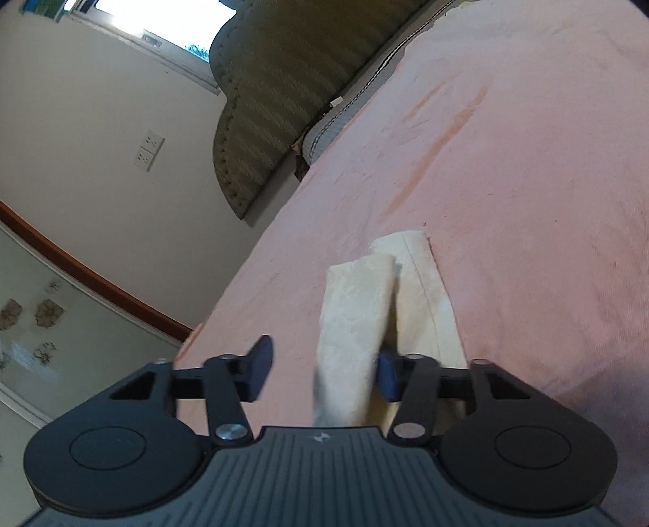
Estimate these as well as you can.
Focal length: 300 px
<question>Which is the far one, pixel column 329, row 247 or pixel column 350, row 155?</question>
<answer>Pixel column 350, row 155 lies farther out.</answer>
<question>Give me the direct distance from pixel column 329, row 247 to pixel column 142, row 118.</question>
<answer>About 1310 mm.</answer>
<question>is the camera less than 3000 mm away from pixel column 142, row 118
Answer yes or no.</question>
<answer>Yes</answer>
<question>What depth does the camera see pixel column 328, row 85 at?</question>
<answer>That's 1069 mm.</answer>
<question>Pixel column 328, row 85 from pixel column 301, row 329, distance?</question>
<answer>The distance is about 1151 mm.</answer>
<question>Please determine whether pixel column 301, row 329 is closer to the camera than pixel column 137, row 61. Answer yes or no.</question>
<answer>Yes</answer>
